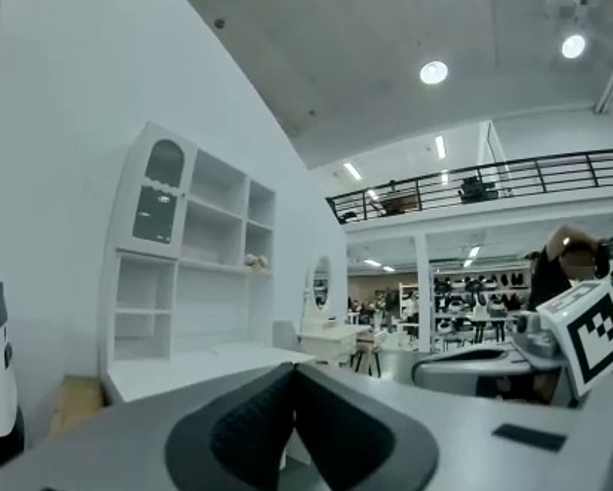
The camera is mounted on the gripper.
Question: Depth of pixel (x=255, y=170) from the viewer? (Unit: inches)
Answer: about 71.1 in

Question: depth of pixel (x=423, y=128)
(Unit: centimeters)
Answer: about 439.4 cm

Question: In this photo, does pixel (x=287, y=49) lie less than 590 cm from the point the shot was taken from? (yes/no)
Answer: yes

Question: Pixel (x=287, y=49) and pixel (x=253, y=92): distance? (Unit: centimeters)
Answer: about 298.2 cm

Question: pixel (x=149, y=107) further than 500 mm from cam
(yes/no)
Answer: yes

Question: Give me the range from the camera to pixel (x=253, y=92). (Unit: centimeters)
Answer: about 191.2 cm

